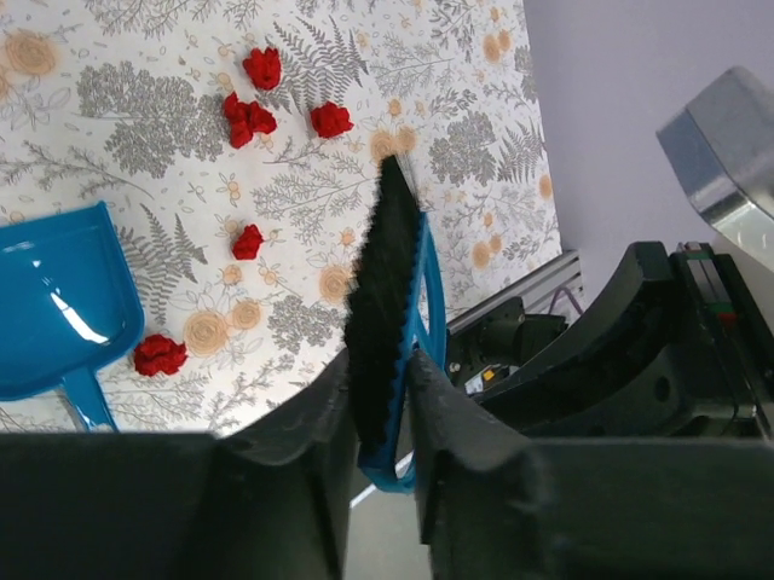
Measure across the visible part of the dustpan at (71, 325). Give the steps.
True size ≈ 14.1 cm
Edges: (71, 212), (71, 405)
Size in the image = 405 − 212 = 193 px
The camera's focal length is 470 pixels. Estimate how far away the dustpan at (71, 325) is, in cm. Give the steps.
Depth = focal length × true size / size in the image = 470 × 14.1 / 193 = 34.3 cm
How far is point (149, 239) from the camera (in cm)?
38.3
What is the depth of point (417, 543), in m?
0.602
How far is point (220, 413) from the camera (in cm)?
42.7
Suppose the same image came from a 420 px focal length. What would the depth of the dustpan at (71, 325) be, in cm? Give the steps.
Depth = focal length × true size / size in the image = 420 × 14.1 / 193 = 30.7 cm
